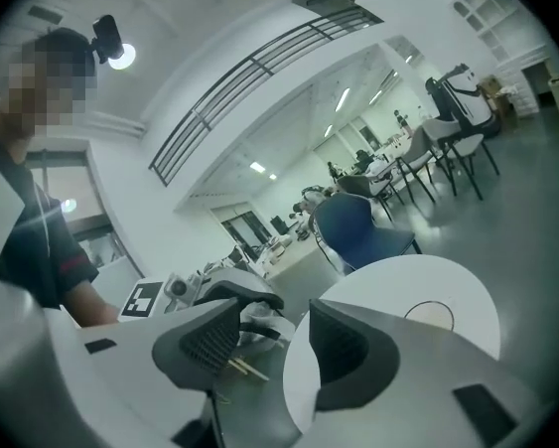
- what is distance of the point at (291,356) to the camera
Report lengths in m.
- about 0.352 metres
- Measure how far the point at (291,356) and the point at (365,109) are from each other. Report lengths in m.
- about 8.103 metres
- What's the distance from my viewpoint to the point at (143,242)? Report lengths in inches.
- about 77.0 inches
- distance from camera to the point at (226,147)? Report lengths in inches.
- about 100.3 inches
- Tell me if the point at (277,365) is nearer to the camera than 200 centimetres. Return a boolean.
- true
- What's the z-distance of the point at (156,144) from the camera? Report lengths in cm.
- about 291.8 centimetres
